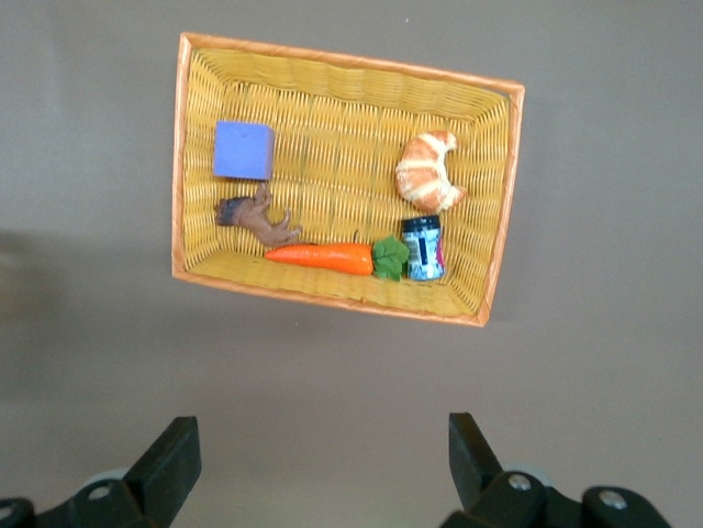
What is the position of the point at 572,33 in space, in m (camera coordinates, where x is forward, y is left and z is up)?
(0.522, -0.271, 0.288)

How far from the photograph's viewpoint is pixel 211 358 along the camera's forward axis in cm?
59.3

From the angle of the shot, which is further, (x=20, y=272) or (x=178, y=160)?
(x=20, y=272)

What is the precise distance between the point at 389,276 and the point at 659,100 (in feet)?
1.33

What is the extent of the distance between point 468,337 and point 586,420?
0.21m

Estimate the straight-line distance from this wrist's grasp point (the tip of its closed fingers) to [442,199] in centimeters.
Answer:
39.4

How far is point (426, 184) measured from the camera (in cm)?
50.7

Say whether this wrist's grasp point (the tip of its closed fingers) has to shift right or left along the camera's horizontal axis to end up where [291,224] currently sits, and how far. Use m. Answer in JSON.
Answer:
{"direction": "left", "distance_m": 0.071}

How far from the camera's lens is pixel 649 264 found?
1.845 ft

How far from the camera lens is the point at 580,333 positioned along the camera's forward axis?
0.58 metres

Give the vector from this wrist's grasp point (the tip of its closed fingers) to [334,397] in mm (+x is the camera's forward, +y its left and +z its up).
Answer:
(434, 17, -126)

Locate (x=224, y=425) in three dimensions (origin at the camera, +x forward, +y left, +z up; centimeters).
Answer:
(60.6, 18.6, -22.8)

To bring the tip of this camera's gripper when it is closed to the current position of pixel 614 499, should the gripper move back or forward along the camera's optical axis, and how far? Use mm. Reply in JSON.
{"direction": "back", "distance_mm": 70}

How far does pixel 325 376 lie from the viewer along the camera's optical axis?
1.948 feet

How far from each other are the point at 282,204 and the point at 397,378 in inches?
11.24

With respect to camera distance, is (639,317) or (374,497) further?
(374,497)

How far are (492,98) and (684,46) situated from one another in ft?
0.86

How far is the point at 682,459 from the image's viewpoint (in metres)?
0.60

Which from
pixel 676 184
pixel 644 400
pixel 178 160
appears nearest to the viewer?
pixel 178 160

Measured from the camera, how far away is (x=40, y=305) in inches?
23.06

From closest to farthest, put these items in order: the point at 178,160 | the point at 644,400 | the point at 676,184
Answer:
the point at 178,160 → the point at 676,184 → the point at 644,400

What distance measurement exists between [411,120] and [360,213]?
13.4cm

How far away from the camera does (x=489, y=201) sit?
515mm

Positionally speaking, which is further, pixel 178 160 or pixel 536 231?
pixel 536 231

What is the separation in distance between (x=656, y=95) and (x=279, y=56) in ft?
1.53

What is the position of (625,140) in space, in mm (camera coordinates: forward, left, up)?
(539, -347, 161)

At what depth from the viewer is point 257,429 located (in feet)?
1.99
